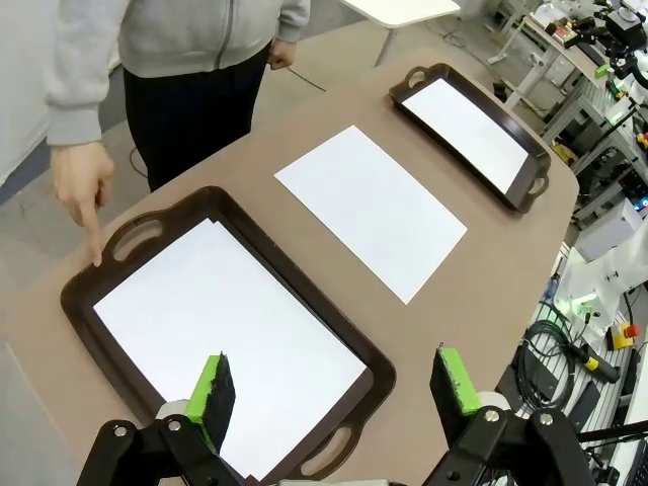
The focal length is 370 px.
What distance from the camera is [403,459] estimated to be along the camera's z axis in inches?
17.26

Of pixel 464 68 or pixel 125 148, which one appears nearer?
pixel 125 148

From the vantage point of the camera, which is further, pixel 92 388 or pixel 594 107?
pixel 594 107

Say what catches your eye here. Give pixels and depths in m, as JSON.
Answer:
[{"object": "white sheet", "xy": [219, 329], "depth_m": 0.456}]

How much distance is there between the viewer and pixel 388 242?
587 mm

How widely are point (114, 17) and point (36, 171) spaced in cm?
157.4

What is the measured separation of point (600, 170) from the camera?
1942 mm

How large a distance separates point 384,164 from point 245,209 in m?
0.27

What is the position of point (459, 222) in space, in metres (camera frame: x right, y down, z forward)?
(0.255, -0.041, 0.646)

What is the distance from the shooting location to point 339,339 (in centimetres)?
49.4

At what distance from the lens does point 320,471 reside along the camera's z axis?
0.39 meters

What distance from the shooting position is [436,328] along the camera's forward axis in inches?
21.26

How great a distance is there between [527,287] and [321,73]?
198.9 cm

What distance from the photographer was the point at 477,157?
73.7 centimetres

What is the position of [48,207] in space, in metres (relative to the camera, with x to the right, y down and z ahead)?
(-1.258, -0.171, 1.341)

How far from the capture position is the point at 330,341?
48.6 cm

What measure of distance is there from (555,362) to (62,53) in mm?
1099

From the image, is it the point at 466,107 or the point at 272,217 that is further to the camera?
the point at 466,107
